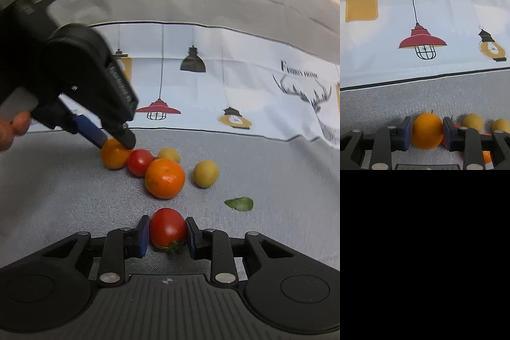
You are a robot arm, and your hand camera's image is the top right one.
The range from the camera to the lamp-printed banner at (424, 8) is 11.2 inches.
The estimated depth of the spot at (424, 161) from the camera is 6.7 inches.
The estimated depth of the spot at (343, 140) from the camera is 3.3 inches.
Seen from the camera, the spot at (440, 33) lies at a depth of 10.9 inches.
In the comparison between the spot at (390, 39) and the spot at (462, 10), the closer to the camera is the spot at (390, 39).
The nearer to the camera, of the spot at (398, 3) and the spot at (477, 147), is the spot at (477, 147).
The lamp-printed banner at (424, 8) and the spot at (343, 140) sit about 10.8 inches from each other.
